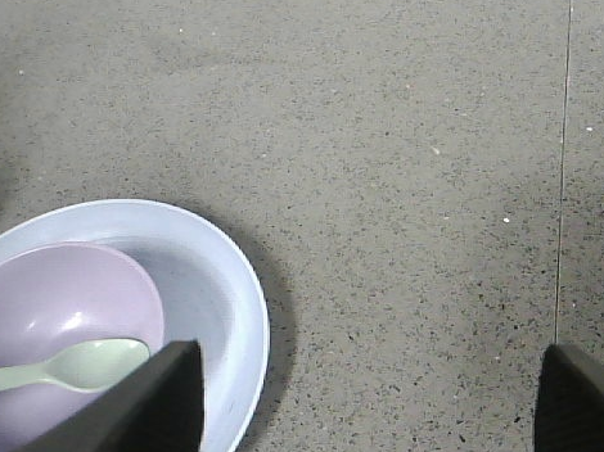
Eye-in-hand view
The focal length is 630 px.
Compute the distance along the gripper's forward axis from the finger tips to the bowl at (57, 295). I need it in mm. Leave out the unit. 264
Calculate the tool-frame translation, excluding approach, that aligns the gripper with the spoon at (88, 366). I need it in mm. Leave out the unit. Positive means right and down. [-167, 137]
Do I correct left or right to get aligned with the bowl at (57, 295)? left
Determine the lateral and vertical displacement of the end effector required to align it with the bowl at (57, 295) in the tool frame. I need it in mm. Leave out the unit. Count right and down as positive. [-199, 111]
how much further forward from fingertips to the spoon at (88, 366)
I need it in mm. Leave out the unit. 224
